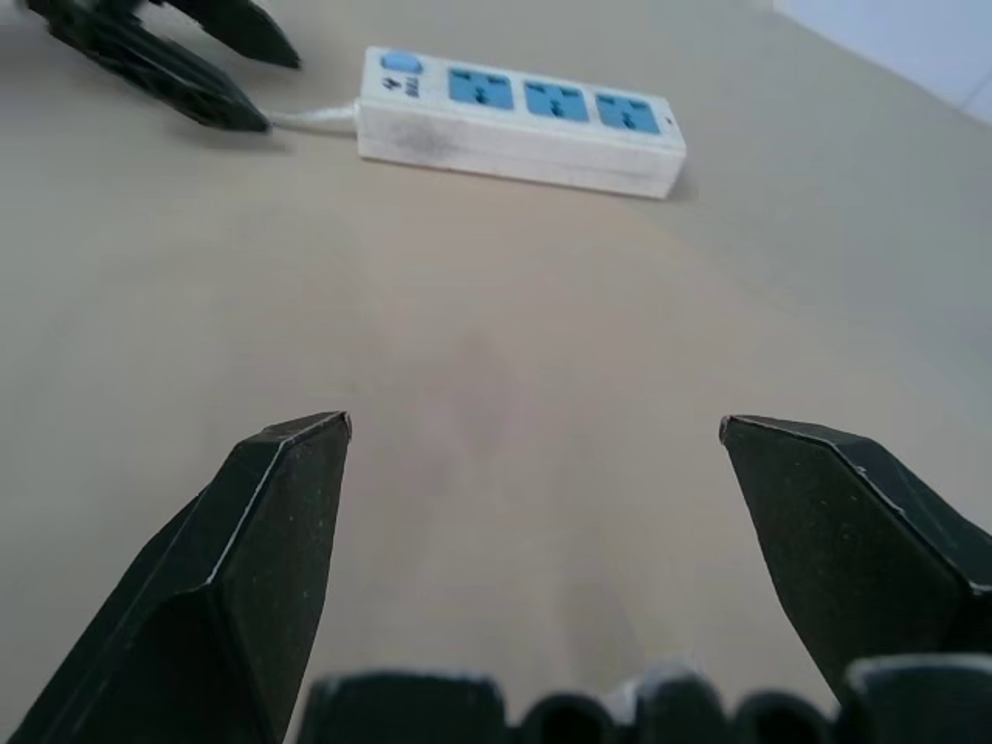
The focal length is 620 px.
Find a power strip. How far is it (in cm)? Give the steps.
Location: (428, 112)
Edge pixels: (358, 100), (685, 149)
Span in pixels = sqrt((685 - 358)^2 + (149 - 100)^2) = 331 px
Real span ≈ 17.4 cm
Distance from the camera = focal length * real span / span in pixels = 620 * 17.4 / 331 = 32.6 cm
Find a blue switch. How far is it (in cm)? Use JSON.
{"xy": [394, 61], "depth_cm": 31.4}
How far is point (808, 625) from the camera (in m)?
0.08
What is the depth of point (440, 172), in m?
0.34
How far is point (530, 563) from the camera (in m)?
0.20
